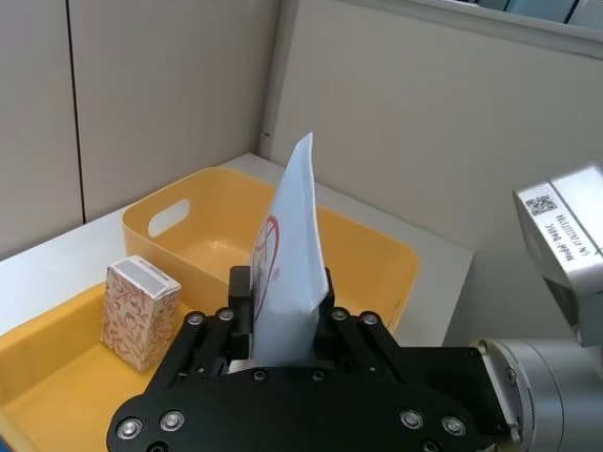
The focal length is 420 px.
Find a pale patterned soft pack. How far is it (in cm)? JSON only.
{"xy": [142, 294], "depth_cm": 37.1}
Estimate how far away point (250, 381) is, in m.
0.113
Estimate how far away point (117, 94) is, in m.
0.549
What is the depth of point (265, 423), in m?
0.100
